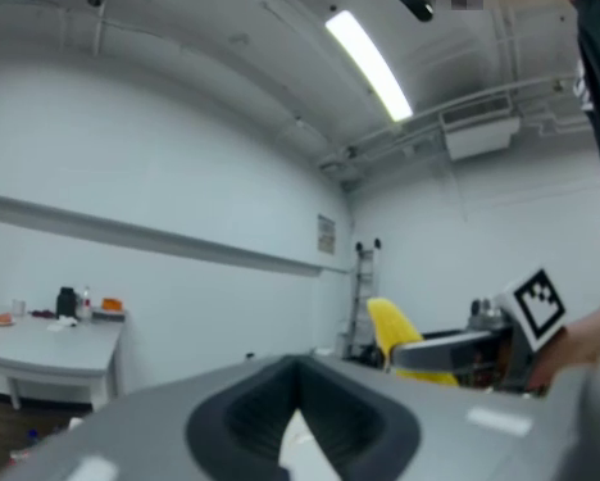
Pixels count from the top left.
**Tell me the distance from the viewpoint to the spot at x=392, y=227. In metres, please. Tell me briefly.**
2.86 m or so.

**Are the camera and the spot at x=296, y=322 separated by more than 1 m? Write 1 for yes and 0 for no.**
1

**camera to the spot at x=359, y=250 distance pls
In metres, please. Tell me briefly.**
About 3.08 m from the camera.

**Camera distance of the spot at x=271, y=162 (metres)? Tell me briefly.**
Its depth is about 2.29 m.

**How much is the distance from the spot at x=172, y=375 to the spot at x=208, y=235 (metres)? Tell me briefly.**
About 1.26 m, straight-line.

**Which one's further back, the spot at x=208, y=235 or the spot at x=271, y=245? Tell me briefly.**
The spot at x=271, y=245 lies farther out.

